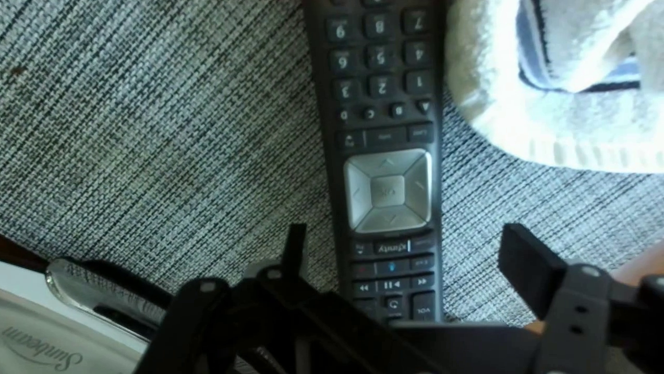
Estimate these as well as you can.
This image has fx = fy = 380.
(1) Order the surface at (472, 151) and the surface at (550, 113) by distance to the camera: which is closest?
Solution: surface at (550, 113)
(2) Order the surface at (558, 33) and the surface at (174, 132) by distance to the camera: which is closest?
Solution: surface at (558, 33)
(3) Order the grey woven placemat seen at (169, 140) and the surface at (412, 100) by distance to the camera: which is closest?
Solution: surface at (412, 100)
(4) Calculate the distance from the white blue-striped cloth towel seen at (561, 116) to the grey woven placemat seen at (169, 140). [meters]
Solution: 0.164
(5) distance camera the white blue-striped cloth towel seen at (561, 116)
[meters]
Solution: 0.152
